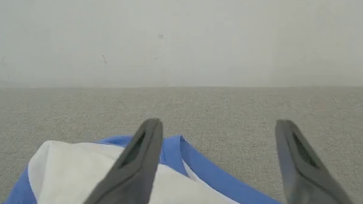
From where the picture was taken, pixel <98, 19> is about 57.7 centimeters away.
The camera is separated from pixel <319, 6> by 48.5 centimeters.
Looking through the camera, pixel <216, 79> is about 60.5 centimeters away.
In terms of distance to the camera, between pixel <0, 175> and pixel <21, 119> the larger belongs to pixel <21, 119>.
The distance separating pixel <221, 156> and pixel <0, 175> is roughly 22.3 centimeters.
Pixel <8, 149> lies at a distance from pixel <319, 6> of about 49.8 centimeters.
